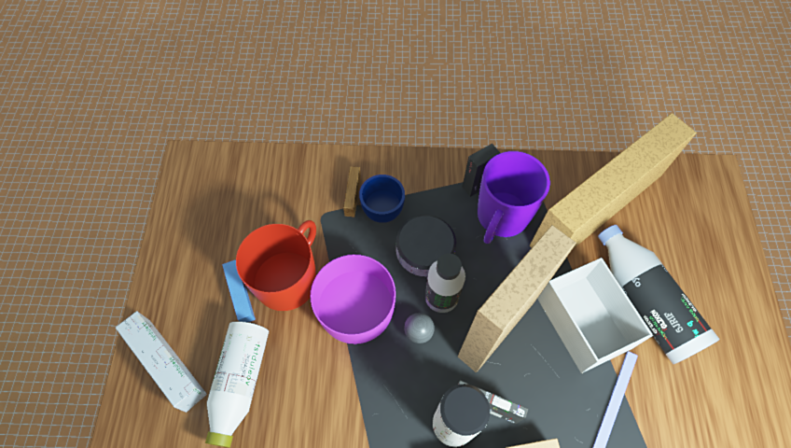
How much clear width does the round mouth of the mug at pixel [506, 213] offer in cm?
8.2
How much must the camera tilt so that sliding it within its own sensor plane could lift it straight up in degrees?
64
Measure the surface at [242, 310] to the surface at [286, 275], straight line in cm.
7.9
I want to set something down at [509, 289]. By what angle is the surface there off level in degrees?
0
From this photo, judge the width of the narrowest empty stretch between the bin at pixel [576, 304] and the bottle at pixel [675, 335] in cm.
2.0
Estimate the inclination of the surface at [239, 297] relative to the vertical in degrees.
90
